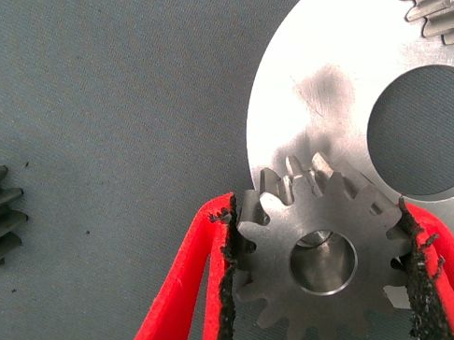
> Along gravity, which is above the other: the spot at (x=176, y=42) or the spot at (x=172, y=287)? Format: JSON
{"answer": "spot at (x=172, y=287)"}
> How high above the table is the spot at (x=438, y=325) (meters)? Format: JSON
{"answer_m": 0.079}
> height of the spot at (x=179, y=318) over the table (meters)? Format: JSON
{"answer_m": 0.079}
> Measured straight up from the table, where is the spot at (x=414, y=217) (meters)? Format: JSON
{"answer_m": 0.064}
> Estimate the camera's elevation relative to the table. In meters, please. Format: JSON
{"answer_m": 0.142}
